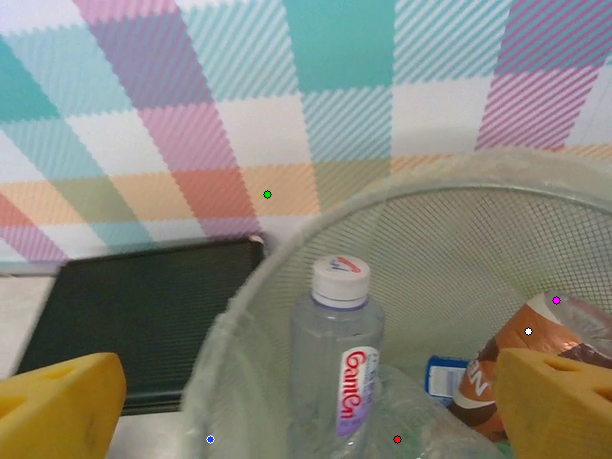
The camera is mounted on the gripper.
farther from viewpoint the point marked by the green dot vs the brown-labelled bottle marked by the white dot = the point marked by the green dot
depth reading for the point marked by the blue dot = 0.16 metres
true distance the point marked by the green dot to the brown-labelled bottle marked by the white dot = 0.33 metres
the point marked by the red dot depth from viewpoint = 0.23 metres
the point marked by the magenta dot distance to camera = 0.23 metres
